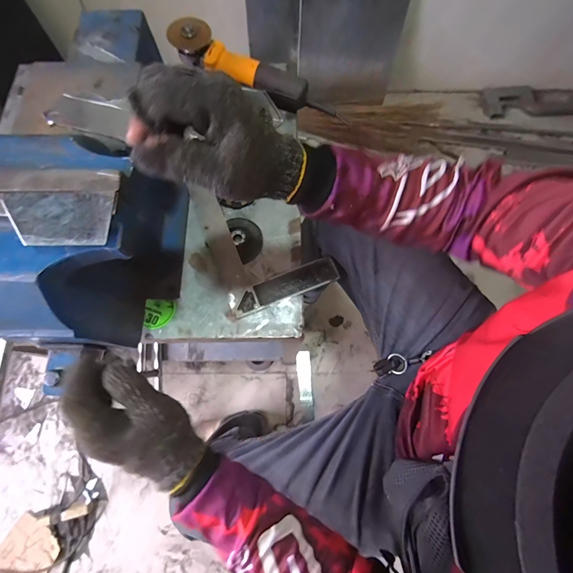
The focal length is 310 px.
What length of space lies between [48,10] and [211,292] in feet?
3.85

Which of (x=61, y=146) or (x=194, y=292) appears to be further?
(x=194, y=292)

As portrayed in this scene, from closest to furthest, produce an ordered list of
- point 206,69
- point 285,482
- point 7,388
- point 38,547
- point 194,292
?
point 285,482 < point 194,292 < point 206,69 < point 38,547 < point 7,388

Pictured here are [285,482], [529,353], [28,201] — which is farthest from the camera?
[285,482]

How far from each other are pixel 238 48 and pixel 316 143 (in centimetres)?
44.1

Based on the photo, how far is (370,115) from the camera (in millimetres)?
1203

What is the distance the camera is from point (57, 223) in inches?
10.60

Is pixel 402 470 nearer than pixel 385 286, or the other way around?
pixel 402 470

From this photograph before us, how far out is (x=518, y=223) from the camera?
0.28 m

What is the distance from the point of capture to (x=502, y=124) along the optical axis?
1.33 m

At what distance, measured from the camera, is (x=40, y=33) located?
40.32 inches

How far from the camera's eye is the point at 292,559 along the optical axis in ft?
0.95

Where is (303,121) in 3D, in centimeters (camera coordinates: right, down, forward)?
(6.9, -66.8, 125.2)

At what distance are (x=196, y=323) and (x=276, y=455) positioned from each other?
242 millimetres

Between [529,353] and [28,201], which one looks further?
[28,201]

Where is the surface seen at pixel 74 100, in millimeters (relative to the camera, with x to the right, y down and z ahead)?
(-279, -244, 406)

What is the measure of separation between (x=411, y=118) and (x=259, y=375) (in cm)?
114.5

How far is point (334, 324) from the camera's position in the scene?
104.6 cm

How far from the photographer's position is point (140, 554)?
85.3 cm

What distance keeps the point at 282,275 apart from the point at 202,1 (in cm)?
108.3

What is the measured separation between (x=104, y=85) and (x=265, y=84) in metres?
0.31

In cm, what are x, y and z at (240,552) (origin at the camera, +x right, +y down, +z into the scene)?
(-4.3, 25.0, 29.2)

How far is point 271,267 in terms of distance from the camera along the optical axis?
1.778 feet
